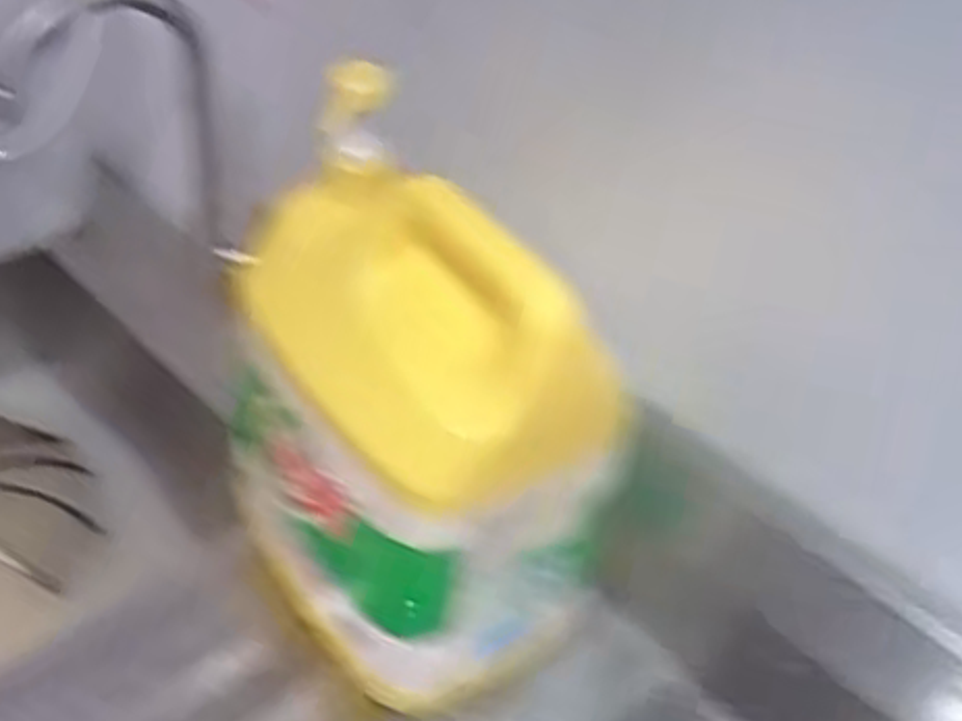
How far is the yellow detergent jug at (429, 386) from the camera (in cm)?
63.5
